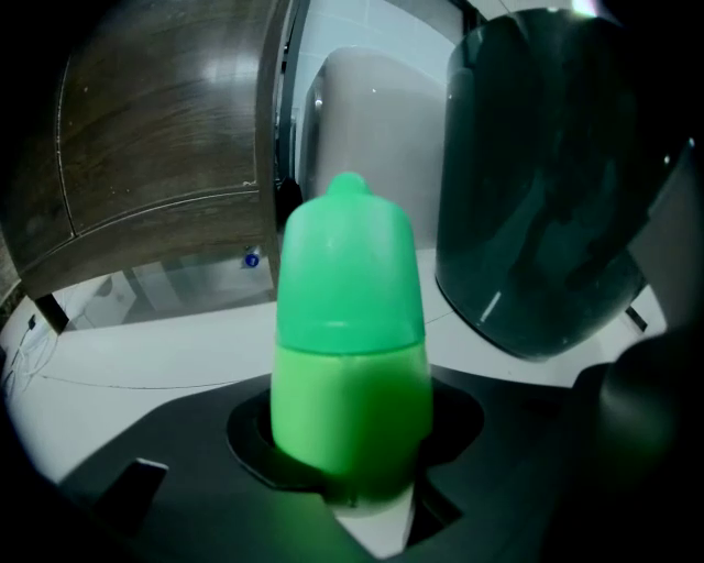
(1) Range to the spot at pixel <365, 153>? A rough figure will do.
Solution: 34 cm
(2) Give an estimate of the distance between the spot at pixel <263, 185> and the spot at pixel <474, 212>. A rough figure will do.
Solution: 32 cm
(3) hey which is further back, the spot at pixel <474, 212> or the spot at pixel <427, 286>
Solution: The spot at pixel <427, 286>
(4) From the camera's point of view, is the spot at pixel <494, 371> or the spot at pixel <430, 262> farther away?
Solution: The spot at pixel <430, 262>
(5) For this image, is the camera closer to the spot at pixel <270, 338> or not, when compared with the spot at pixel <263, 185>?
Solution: No
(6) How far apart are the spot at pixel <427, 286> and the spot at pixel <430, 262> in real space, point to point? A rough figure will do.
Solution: 15 cm
